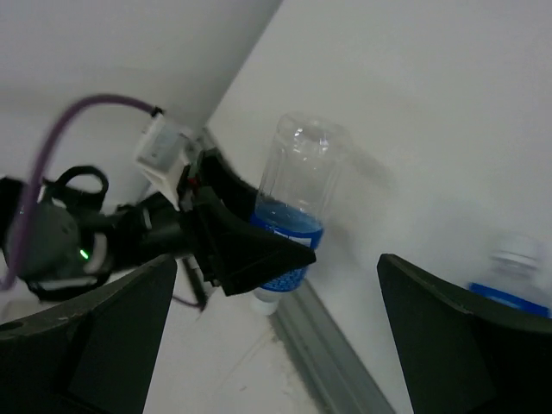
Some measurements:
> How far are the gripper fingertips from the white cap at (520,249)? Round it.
8 inches
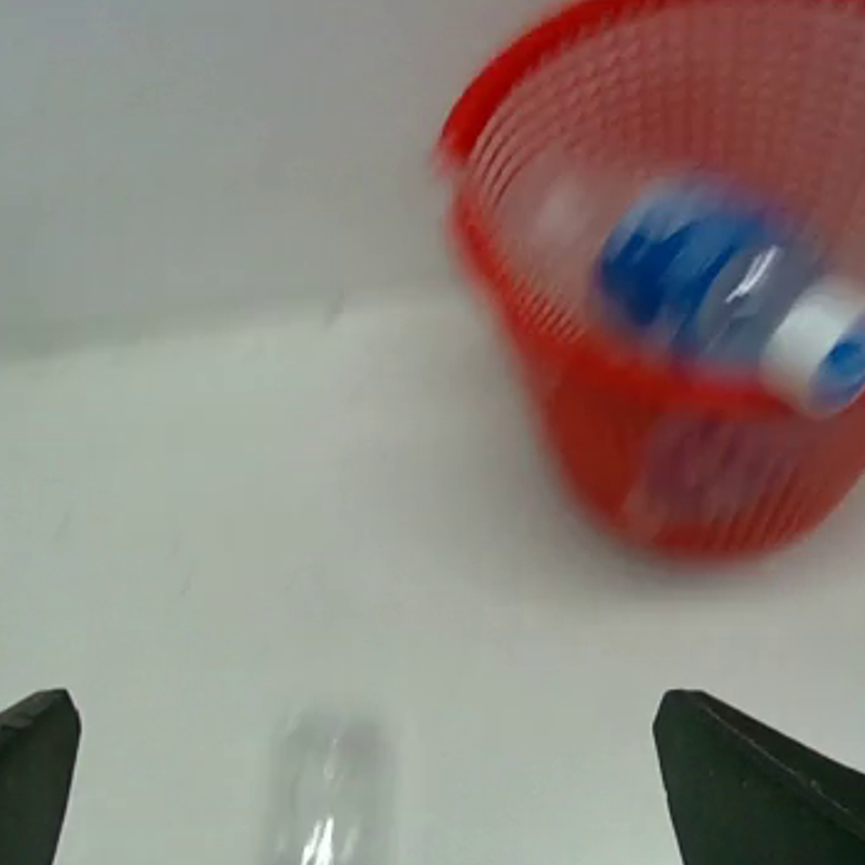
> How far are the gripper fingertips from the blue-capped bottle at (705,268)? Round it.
10 inches
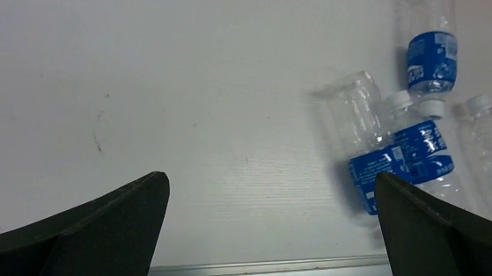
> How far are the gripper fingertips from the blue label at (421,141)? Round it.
12 inches
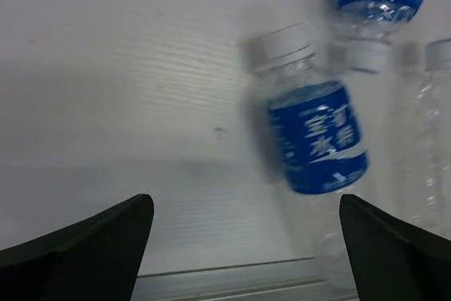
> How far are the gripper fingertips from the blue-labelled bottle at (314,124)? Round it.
3 inches
